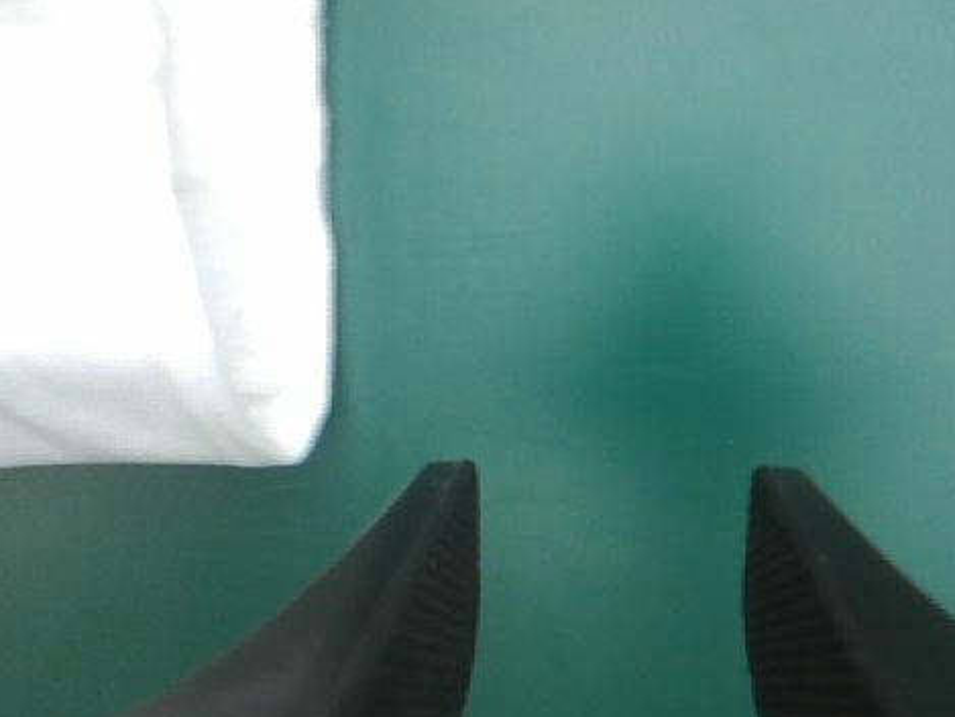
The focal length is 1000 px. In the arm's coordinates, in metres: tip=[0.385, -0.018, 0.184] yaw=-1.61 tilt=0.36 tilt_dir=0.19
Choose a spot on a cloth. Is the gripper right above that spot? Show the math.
Cloth: pixel (202, 186)
Going straight down, the gripper lands at: (644, 410)
Error right in the picture ~ -0.100 m
Error up in the picture ~ 0.049 m
Picture right, in the arm's axes = (cos(yaw), sin(yaw)) = (cos(-1.61), sin(-1.61)) = (-0.039, -0.999)
Picture up, in the arm's axes = (-sin(yaw), cos(yaw)) = (0.999, -0.039)
Move = error right * picture right + error up * picture up = -0.100 * (-0.039, -0.999) + 0.049 * (0.999, -0.039) = (0.053, 0.098) m
Target = tip + move = (0.385, -0.018) + (0.053, 0.098) = (0.438, 0.080) m
Length of the move = sqrt(0.053**2 + 0.098**2) = 0.111 m
Lined up (within 0.02 m)? 0.111 >= 0.02, so no
